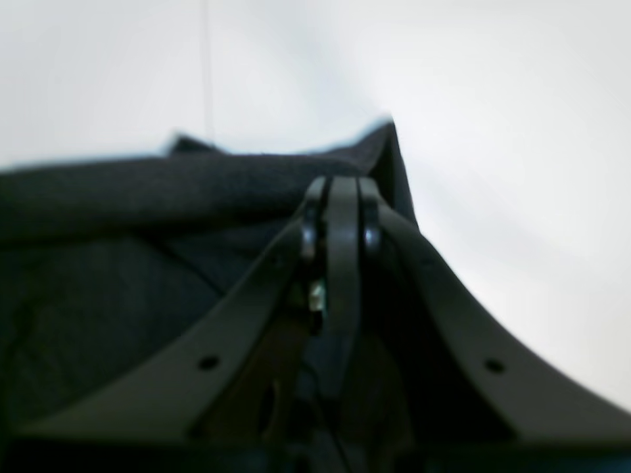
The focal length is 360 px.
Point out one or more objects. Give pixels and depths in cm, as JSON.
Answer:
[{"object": "table", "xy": [585, 165], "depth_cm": 17.5}, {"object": "t-shirt", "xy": [93, 263], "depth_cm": 21.7}]

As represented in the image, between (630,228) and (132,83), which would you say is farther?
(132,83)

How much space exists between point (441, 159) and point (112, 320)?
0.206 meters

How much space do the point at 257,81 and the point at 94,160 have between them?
116mm

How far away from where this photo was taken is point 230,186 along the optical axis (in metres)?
0.194

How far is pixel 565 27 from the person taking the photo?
0.185 m

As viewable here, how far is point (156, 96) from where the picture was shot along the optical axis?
0.772ft

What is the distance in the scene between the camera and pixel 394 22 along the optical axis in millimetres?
206

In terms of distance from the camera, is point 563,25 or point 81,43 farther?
point 81,43

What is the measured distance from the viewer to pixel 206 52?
0.758 feet

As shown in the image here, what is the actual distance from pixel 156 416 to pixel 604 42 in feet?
0.839

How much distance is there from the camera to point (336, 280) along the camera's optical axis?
94mm

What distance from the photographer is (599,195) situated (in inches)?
6.76

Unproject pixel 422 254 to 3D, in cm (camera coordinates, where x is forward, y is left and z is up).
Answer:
(8.4, -2.6, -0.4)

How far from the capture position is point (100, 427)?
4.7 centimetres

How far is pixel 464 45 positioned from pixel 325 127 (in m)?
0.091

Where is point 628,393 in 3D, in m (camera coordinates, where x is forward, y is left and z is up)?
(0.160, -0.153, -0.077)
